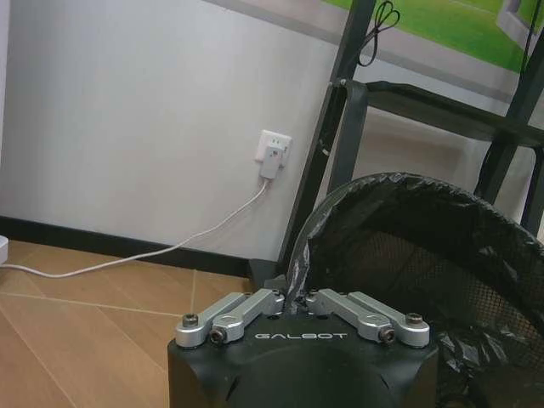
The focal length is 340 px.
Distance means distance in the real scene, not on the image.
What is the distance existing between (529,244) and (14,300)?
2.752 ft

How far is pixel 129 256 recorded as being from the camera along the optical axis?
36.34 inches

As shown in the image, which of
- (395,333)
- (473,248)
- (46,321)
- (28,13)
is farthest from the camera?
(28,13)

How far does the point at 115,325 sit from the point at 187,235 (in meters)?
0.331

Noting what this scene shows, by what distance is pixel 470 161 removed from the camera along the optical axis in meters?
1.031

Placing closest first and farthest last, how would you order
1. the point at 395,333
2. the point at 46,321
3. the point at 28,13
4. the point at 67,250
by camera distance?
the point at 395,333 < the point at 46,321 < the point at 28,13 < the point at 67,250

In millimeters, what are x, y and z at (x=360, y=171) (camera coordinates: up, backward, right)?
(113, -973, 254)

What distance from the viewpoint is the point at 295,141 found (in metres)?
0.925

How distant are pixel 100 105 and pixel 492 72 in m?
1.084

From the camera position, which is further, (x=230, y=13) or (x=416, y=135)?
(x=416, y=135)

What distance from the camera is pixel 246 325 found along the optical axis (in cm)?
14.5

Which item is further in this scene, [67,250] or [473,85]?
[473,85]

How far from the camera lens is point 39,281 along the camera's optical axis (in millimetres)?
739

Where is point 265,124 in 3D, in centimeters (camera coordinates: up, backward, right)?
(23.0, -89.8, -2.1)

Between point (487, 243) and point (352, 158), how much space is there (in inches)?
17.04

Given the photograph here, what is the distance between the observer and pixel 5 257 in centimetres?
67.8

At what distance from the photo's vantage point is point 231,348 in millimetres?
128

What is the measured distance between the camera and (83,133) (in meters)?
0.832

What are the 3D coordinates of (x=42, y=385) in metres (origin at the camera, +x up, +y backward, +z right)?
(-0.269, -0.508, -0.354)

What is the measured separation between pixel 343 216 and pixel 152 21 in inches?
30.99

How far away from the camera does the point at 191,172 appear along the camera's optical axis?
0.903 m

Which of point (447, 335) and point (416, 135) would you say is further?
point (416, 135)

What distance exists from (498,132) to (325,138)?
0.385 meters
